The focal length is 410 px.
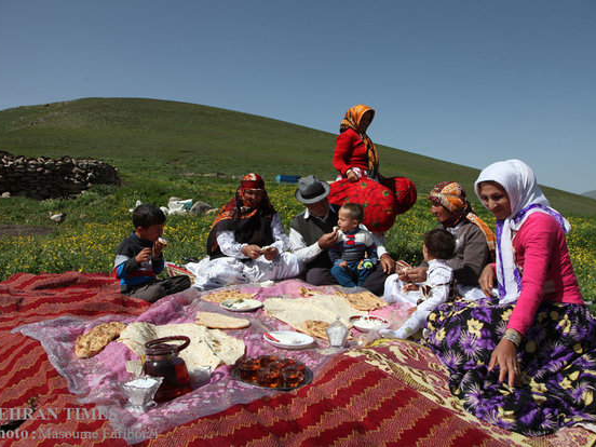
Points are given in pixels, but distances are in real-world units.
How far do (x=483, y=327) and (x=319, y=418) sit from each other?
52.8 inches

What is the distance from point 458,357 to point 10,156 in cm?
1842

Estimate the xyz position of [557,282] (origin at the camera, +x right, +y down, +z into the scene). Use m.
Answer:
(1.81, 0.41, 2.84)

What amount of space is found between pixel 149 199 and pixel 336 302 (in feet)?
38.3

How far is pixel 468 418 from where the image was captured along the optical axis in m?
2.46

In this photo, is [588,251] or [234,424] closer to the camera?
[234,424]

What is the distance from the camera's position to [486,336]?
2.81 meters

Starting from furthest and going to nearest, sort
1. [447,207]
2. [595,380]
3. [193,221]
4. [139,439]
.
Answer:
[193,221] > [447,207] > [595,380] > [139,439]

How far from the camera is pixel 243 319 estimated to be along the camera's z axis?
390 cm

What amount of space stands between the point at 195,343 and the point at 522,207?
2645 millimetres

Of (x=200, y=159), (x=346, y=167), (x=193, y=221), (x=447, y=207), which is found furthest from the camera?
(x=200, y=159)

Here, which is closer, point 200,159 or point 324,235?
point 324,235

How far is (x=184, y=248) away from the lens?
759cm

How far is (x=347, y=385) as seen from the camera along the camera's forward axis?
259 cm

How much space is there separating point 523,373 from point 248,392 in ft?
5.95

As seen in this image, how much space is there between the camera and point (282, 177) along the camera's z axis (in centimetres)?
2381

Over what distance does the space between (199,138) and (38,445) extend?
1943 inches

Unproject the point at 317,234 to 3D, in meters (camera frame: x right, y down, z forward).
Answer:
(0.28, 0.16, 5.67)

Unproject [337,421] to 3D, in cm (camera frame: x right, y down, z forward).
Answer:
(22, 112, 232)

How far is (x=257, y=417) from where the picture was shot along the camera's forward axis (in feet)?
7.63

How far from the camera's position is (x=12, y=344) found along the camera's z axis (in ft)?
11.4

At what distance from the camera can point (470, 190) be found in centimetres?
3254

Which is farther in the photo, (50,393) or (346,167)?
(346,167)
